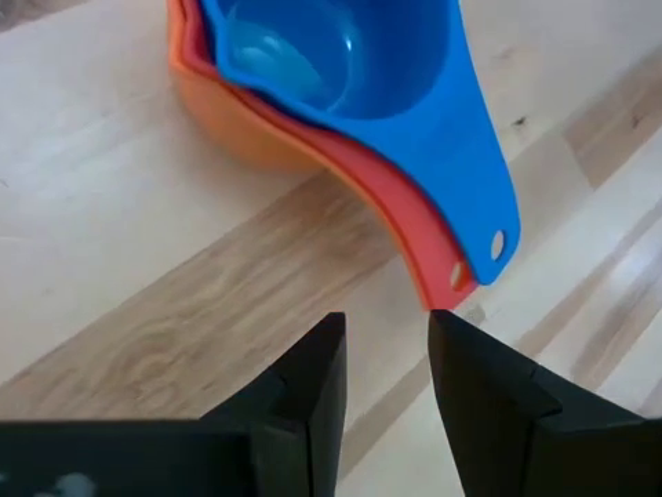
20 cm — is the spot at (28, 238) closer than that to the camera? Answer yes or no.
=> Yes.
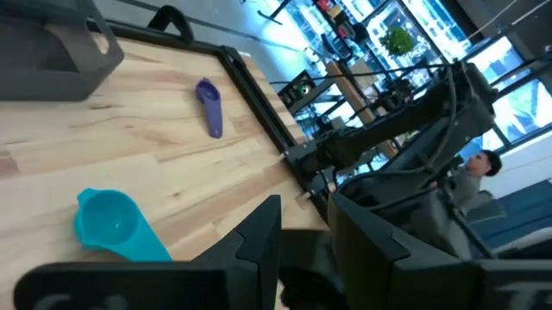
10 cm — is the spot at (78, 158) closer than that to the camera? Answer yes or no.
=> No.
